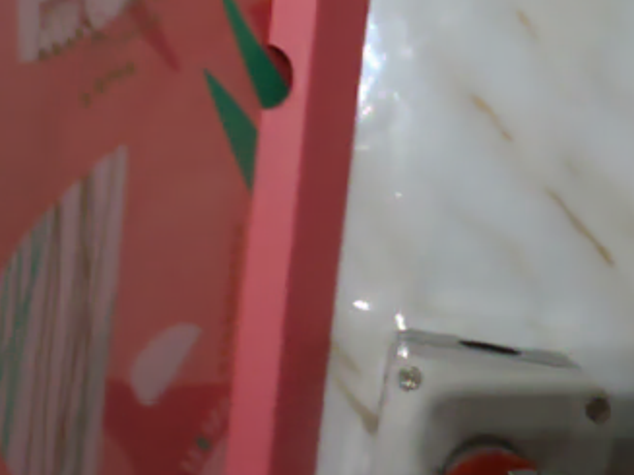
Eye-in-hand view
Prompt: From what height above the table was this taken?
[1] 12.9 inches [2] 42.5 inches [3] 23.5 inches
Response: 1

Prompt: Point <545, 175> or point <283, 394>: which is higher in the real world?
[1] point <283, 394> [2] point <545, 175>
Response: 1

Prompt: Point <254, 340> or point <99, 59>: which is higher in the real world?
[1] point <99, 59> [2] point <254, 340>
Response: 1

